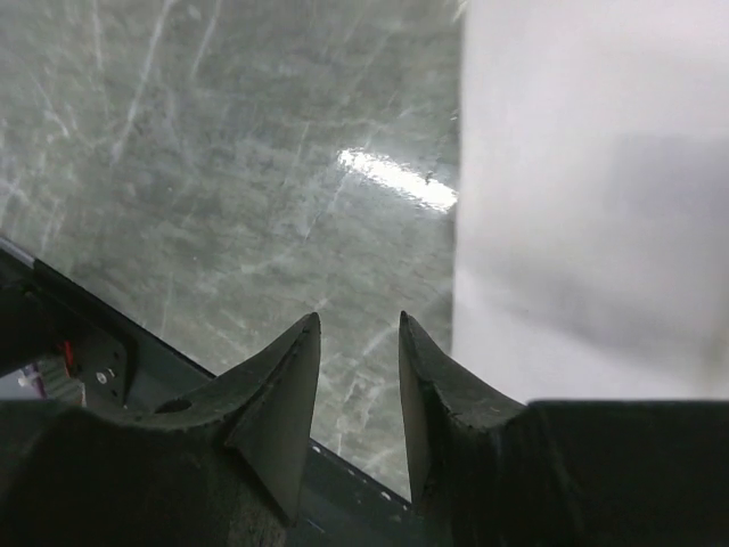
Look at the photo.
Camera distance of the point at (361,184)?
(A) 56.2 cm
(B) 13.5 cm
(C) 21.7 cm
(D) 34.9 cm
(C) 21.7 cm

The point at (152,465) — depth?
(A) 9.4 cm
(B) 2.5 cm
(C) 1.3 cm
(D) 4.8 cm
(D) 4.8 cm

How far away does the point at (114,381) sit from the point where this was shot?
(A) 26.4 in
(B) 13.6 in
(B) 13.6 in

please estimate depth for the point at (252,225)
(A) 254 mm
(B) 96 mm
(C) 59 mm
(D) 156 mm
(A) 254 mm

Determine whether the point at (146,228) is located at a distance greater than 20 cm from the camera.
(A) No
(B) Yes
(B) Yes

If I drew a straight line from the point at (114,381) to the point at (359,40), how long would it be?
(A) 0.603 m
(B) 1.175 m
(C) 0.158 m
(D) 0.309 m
(D) 0.309 m

